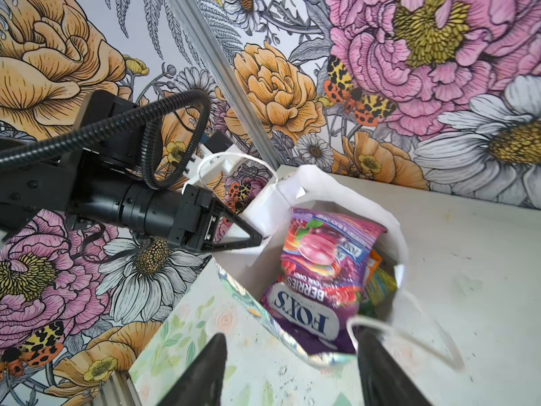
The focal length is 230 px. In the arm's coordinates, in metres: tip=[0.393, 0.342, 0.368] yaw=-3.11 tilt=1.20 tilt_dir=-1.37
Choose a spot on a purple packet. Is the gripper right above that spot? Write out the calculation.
Purple packet: pixel (313, 298)
Where the gripper would land: (389, 398)
Gap right in the image ≈ -0.045 m
Gap up in the image ≈ 0.079 m
Image right, in the arm's axes = (cos(yaw), sin(yaw)) = (cos(-3.11), sin(-3.11)) = (-1.000, -0.032)
Image up, in the arm's axes = (-sin(yaw), cos(yaw)) = (0.032, -1.000)
Move = gap right × image right + gap up × image up = -0.045 × (-1.000, -0.032) + 0.079 × (0.032, -1.000) = (0.048, -0.078) m
Target = tip + move = (0.393, 0.342) + (0.048, -0.078) = (0.441, 0.264) m
Length of the move = √(0.048² + (-0.078)²) = 0.092 m
Lined up (within 0.02 m)? 0.092 ≥ 0.02, so no
